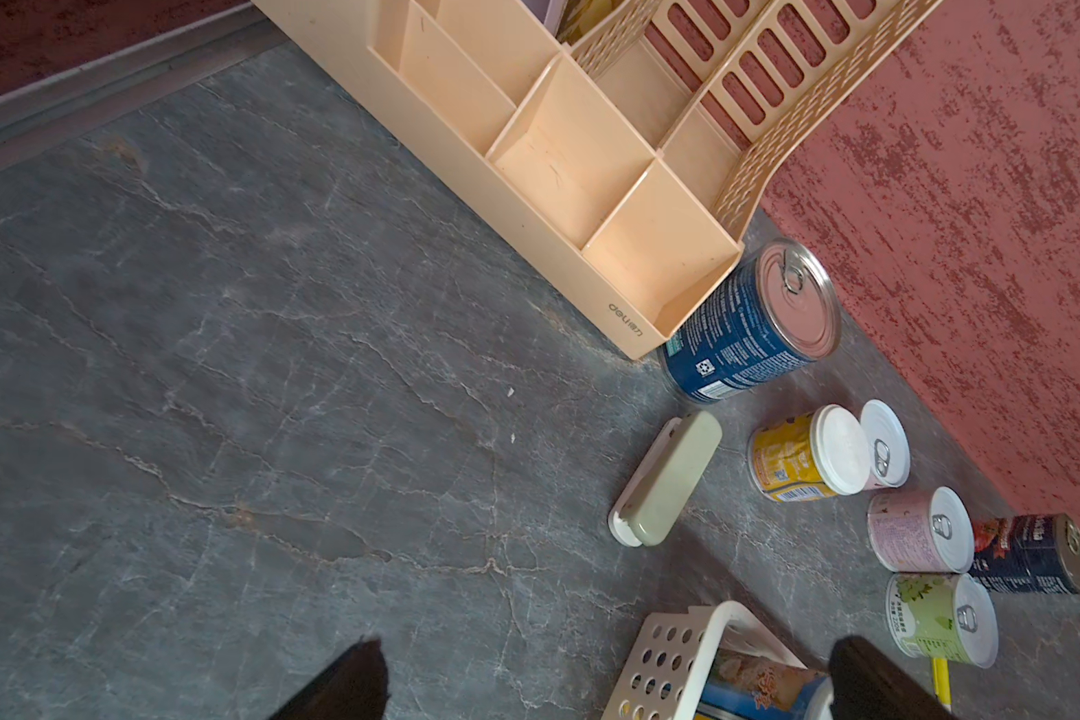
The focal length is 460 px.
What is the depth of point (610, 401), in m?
0.349
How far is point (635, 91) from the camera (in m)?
0.461
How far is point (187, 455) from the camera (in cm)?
21.5
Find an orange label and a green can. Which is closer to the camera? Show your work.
Orange label: at (788, 478), depth ≈ 37.9 cm
Green can: at (939, 606), depth ≈ 42.1 cm
Compare the depths: 37.9 < 42.1
Closer: orange label
